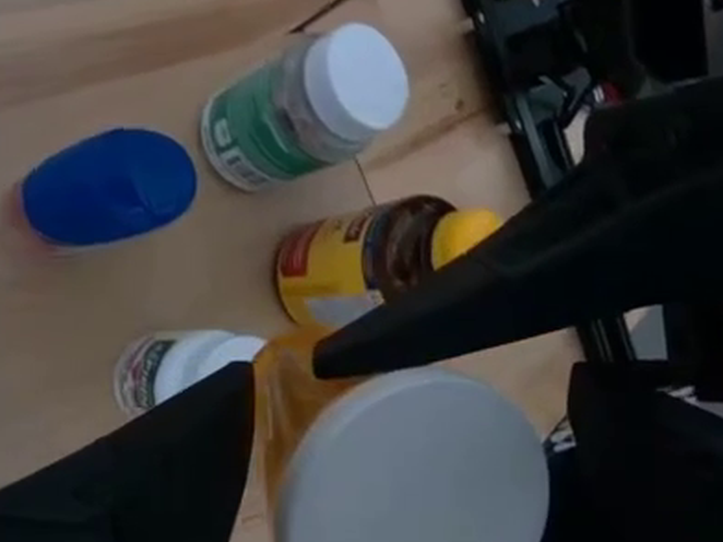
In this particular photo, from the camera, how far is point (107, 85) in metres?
0.313

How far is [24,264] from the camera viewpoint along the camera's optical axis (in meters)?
0.277

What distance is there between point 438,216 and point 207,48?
21.0cm

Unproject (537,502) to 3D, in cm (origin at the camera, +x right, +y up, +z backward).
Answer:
(2.9, -3.8, -9.5)

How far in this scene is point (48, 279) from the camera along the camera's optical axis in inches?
11.15

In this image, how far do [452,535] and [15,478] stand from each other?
25.1 centimetres

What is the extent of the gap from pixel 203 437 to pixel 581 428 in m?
0.062

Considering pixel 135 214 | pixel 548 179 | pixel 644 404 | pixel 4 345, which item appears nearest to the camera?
pixel 644 404

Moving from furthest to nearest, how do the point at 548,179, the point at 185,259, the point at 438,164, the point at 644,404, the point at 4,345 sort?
the point at 548,179 → the point at 438,164 → the point at 185,259 → the point at 4,345 → the point at 644,404

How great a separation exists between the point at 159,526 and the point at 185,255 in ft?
0.906

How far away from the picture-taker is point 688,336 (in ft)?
0.416

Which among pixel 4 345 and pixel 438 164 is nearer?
pixel 4 345

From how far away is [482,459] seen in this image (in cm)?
9.1

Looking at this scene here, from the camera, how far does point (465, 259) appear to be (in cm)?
10.7

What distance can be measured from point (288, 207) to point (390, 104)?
0.119m

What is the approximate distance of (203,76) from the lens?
0.350m

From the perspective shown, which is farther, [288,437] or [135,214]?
[135,214]

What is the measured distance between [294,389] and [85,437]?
22.8 centimetres

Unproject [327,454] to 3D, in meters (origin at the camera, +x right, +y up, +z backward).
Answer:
(-0.005, -0.026, -0.084)

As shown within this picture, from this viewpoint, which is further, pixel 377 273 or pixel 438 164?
pixel 438 164

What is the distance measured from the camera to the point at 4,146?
0.276 m

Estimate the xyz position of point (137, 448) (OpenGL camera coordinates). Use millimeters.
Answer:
(-26, -21, -70)

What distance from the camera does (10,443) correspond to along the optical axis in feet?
0.874
